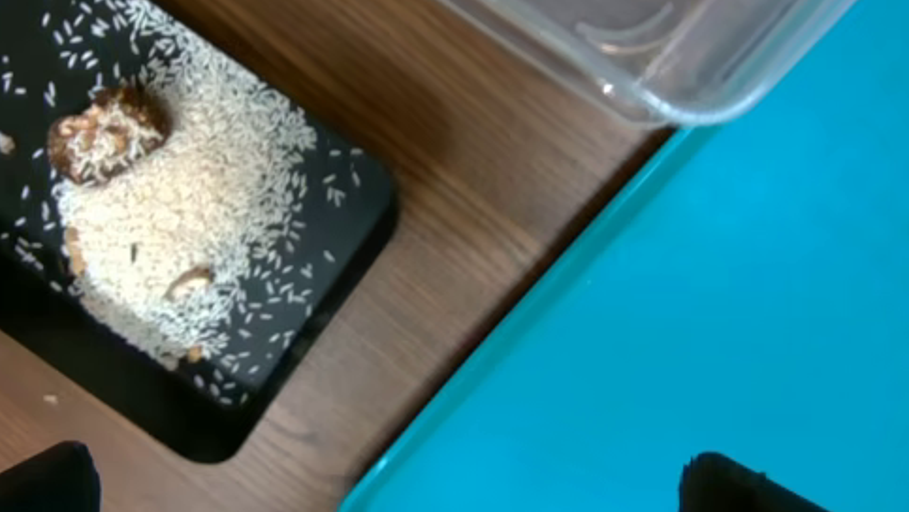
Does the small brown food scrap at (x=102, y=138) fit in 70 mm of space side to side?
Yes.

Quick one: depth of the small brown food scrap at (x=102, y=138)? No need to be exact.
The depth is 29 cm.

